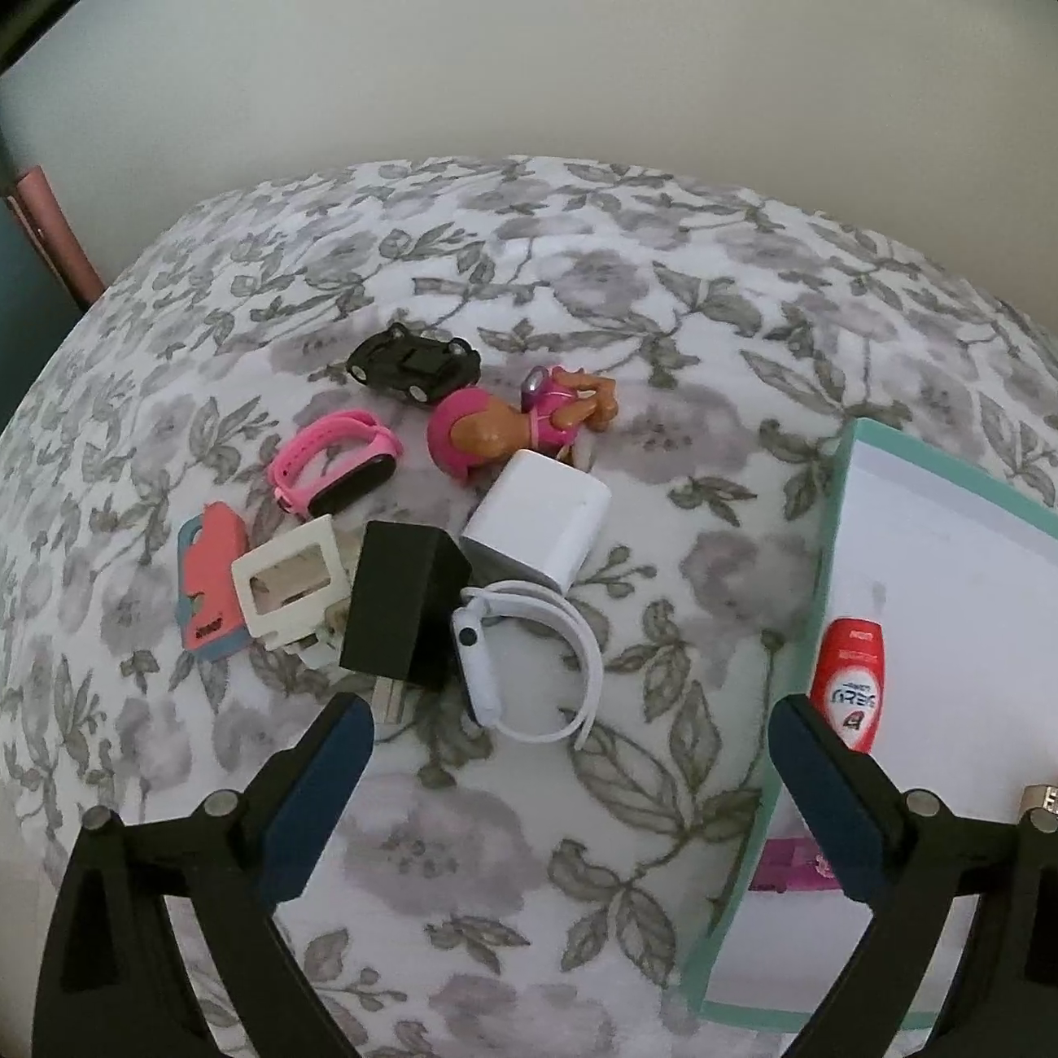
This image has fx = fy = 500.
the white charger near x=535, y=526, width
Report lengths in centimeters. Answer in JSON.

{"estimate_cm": 4.3}

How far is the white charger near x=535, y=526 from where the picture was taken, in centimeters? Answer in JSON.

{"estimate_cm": 17.6}

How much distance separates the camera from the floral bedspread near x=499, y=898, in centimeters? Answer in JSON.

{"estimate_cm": 14.8}

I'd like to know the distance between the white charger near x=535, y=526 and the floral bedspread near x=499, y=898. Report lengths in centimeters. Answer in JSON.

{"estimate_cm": 13.6}

